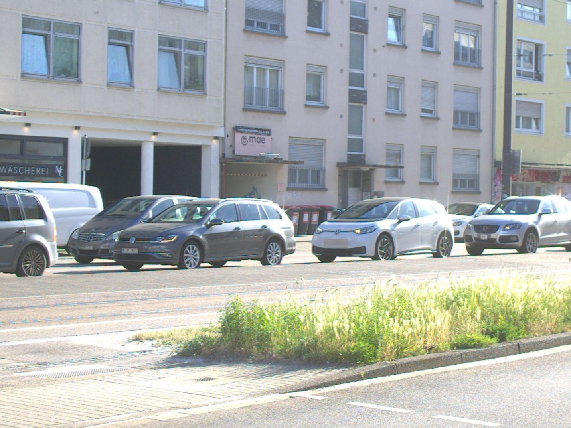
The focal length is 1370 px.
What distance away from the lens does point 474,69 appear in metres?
59.5

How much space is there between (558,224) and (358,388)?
2887 centimetres

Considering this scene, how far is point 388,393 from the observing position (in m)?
9.92

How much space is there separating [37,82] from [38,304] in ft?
75.6

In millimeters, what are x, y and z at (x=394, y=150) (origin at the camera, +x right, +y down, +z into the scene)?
(4383, -2503, 54845)

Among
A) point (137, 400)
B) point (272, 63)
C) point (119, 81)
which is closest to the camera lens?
point (137, 400)

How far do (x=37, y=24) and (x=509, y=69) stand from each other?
28304 mm

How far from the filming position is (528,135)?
6347 cm

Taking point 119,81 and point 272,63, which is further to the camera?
point 272,63

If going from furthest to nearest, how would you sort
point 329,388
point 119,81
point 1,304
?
point 119,81, point 1,304, point 329,388

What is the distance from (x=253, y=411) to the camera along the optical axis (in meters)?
8.96

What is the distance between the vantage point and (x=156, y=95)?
43366mm

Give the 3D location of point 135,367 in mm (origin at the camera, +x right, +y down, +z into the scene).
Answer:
(-1244, 1264, 11320)

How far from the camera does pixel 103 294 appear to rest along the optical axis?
62.0 feet

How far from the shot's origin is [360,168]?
5386 centimetres

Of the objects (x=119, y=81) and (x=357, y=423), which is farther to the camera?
(x=119, y=81)

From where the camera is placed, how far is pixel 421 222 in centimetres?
3257

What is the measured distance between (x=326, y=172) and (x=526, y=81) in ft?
50.3

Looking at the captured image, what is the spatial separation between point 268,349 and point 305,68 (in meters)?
39.4

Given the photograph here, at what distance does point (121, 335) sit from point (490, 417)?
5.74 meters

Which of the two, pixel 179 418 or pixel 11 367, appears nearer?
pixel 179 418

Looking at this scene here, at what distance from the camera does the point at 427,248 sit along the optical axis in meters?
32.8

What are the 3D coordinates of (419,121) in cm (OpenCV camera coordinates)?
(552, -379, 5629)
